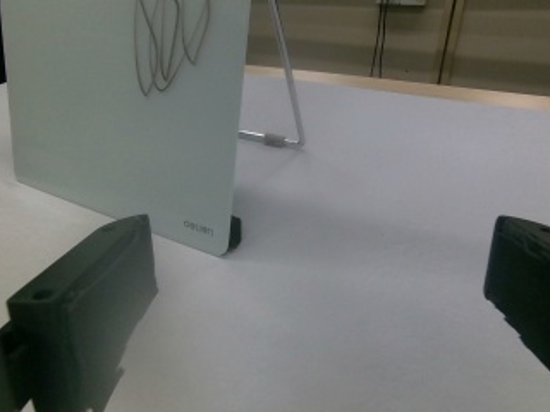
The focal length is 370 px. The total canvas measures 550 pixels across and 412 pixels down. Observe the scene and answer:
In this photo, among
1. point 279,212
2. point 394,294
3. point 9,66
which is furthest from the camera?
point 9,66

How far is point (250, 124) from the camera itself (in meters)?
0.38

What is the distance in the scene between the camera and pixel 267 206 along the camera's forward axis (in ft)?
0.84

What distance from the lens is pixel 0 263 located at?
230 millimetres

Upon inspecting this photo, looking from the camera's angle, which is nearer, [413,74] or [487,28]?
[487,28]

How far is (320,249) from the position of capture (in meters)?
0.22

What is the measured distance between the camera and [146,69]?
21.8cm

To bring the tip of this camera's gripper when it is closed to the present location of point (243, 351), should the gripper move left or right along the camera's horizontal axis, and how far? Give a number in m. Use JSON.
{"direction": "left", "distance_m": 0.026}

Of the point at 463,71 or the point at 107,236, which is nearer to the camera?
the point at 107,236

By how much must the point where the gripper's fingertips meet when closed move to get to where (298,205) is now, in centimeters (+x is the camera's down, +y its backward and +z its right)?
(-0.7, -14.5, 0.4)

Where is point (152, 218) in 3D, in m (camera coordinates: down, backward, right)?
(0.008, -0.242, -0.078)

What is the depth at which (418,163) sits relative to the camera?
0.955 ft

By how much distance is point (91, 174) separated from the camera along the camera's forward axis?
0.26 metres

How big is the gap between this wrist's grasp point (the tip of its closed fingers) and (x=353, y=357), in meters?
0.08

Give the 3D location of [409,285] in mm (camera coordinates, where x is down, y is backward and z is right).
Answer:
(42, -193, 71)

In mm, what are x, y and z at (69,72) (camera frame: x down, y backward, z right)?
(-88, -250, -136)

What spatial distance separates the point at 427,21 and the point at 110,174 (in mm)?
1396

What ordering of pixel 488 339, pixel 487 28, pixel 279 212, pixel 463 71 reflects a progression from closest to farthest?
pixel 488 339 → pixel 279 212 → pixel 487 28 → pixel 463 71

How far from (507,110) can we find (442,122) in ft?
0.26

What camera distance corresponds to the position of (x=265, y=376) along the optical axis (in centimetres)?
16.0

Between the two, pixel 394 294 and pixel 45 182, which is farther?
pixel 45 182

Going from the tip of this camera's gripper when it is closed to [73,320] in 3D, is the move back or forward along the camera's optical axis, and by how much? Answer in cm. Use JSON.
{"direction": "back", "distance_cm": 5.2}

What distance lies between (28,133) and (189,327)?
0.696ft

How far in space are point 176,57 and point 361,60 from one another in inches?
55.45

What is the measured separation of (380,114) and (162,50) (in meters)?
0.24

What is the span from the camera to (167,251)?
228 mm
